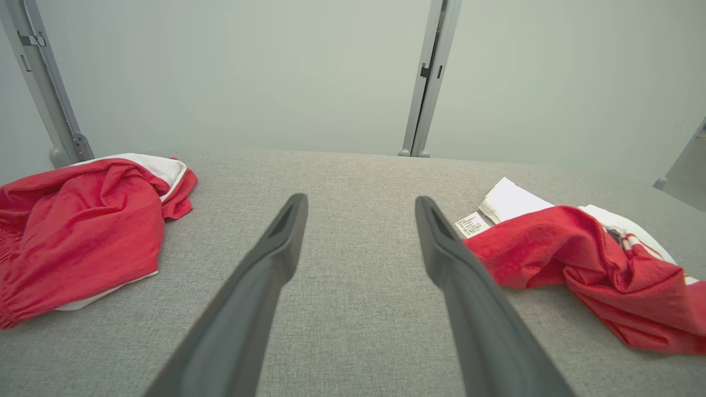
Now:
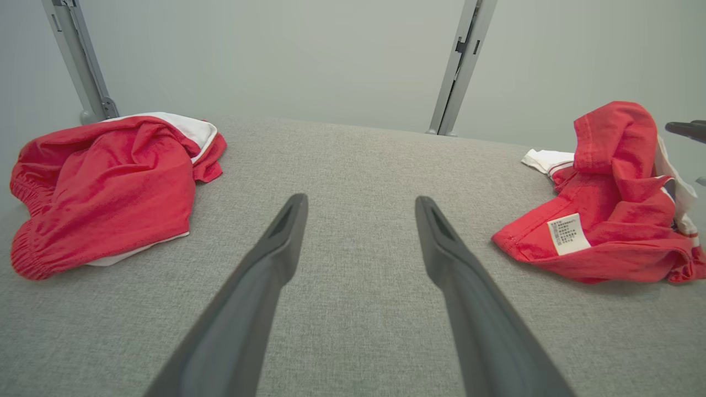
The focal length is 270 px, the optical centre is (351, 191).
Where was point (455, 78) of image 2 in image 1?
[422, 102]
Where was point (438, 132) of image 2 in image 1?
[411, 152]
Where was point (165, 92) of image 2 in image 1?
[138, 125]
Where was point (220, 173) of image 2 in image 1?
[190, 209]
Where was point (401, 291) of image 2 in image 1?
[366, 314]
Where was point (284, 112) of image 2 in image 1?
[260, 140]
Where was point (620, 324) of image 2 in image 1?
[573, 330]
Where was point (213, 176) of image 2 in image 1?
[182, 213]
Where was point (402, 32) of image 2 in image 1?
[369, 61]
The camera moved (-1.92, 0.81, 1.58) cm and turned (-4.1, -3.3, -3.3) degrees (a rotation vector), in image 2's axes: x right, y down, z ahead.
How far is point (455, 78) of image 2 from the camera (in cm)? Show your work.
Match in image 1: (422, 102)
Lens distortion: small
Corrected for the turn = (422, 102) rotated by (4.1, 3.3, 3.3) degrees = (447, 83)
Shift in x = 447 − 455 = -8 px, too small to triangulate
Estimated depth ≈ 75.9 cm
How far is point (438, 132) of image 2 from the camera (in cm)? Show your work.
Match in image 1: (411, 152)
Lens distortion: small
Corrected for the turn = (411, 152) rotated by (4.1, 3.3, 3.3) degrees = (431, 135)
Shift in x = 431 − 438 = -7 px, too small to triangulate
Estimated depth ≈ 84.8 cm
